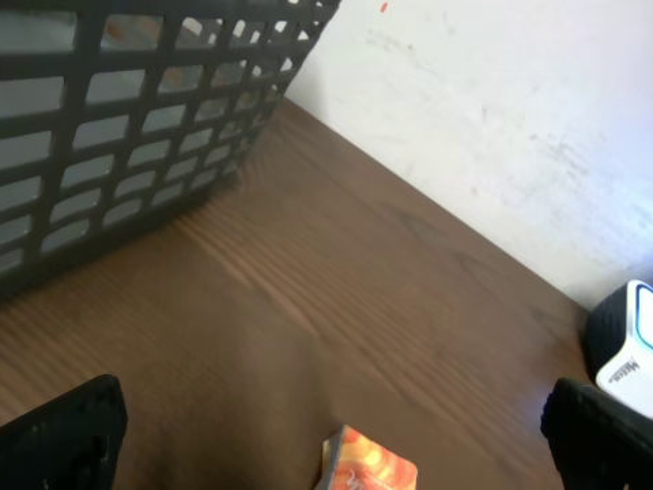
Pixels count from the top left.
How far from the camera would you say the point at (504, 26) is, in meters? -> 0.499 meters.
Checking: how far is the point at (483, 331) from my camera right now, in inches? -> 17.0 inches.
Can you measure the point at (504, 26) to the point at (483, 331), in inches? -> 13.6 inches.
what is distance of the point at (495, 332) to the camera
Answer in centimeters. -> 44.2 centimeters.
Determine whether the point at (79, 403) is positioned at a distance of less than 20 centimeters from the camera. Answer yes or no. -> Yes.
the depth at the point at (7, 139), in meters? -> 0.154 meters.
